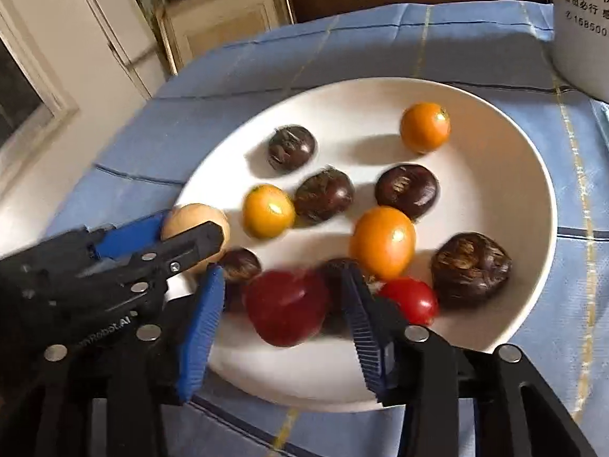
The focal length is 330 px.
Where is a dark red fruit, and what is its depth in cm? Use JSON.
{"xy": [288, 308], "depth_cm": 13.6}
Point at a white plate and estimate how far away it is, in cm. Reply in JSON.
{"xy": [542, 199], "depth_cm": 13.9}
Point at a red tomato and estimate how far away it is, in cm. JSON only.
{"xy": [409, 300], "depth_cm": 13.6}
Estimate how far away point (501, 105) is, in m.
0.24
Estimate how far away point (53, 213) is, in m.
1.00
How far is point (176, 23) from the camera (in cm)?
123.2
